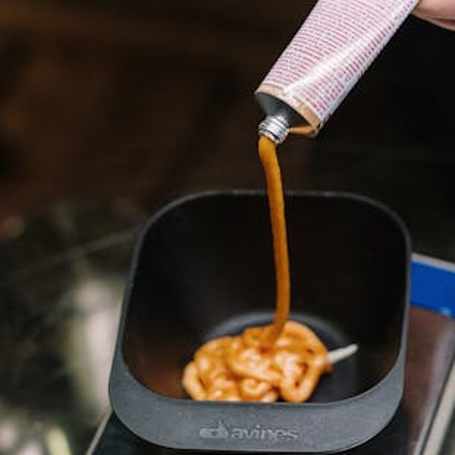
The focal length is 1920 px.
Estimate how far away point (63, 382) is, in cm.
84.3
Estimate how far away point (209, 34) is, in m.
1.076
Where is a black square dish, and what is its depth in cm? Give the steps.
Pixel: (237, 294)
Opposite edges: (113, 358), (407, 282)
Size in the image = sqrt((407 - 113)**2 + (358 - 282)**2) = 304 px
True size ~ 12.6 cm
Depth = focal length * true size / size in the image = 1920 * 12.6 / 304 = 79.6 cm
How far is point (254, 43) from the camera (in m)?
1.055
